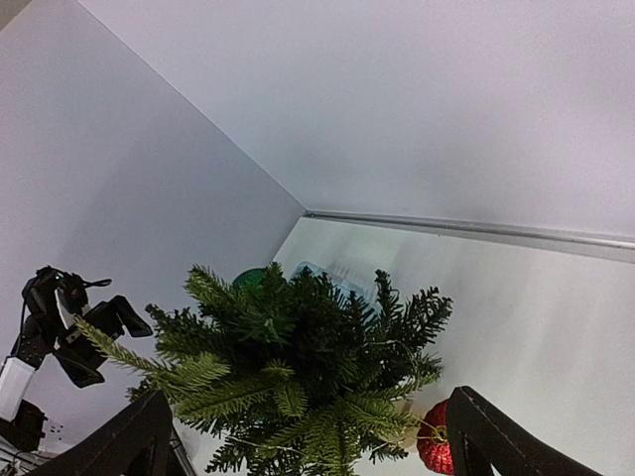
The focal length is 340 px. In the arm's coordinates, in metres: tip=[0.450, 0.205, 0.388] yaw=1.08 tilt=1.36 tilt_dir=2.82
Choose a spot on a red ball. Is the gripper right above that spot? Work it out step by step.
Red ball: pixel (436, 449)
Going straight down, the gripper lands at: (514, 467)
Error right in the picture ≈ -0.009 m
Error up in the picture ≈ 0.006 m
Picture right, in the arm's axes = (cos(yaw), sin(yaw)) = (cos(1.08), sin(1.08)) = (0.471, 0.882)
Picture up, in the arm's axes = (-sin(yaw), cos(yaw)) = (-0.882, 0.471)
Move = error right × picture right + error up × picture up = -0.009 × (0.471, 0.882) + 0.006 × (-0.882, 0.471) = (-0.010, -0.005) m
Target = tip + move = (0.450, 0.205) + (-0.010, -0.005) = (0.440, 0.200) m
Distance to move = √((-0.010)² + (-0.005)²) = 0.011 m
Lined up (within 0.02 m)? 0.011 < 0.02, so yes
